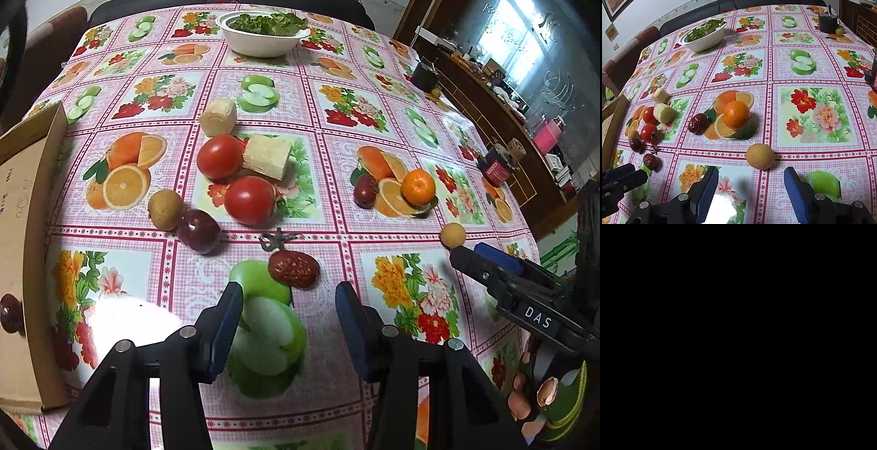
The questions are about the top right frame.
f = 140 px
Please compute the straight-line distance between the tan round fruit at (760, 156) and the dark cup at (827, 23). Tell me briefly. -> Just about 40.3 centimeters.
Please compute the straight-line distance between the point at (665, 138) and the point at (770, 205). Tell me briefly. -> Just about 18.6 centimeters.
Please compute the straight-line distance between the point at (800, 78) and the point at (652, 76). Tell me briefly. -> Just about 43.3 centimeters.
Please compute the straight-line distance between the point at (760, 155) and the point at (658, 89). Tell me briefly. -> Just about 25.0 centimeters.
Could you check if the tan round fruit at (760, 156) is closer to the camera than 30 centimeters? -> Yep.
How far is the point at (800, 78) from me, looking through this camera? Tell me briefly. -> Estimated at 21.0 centimeters.
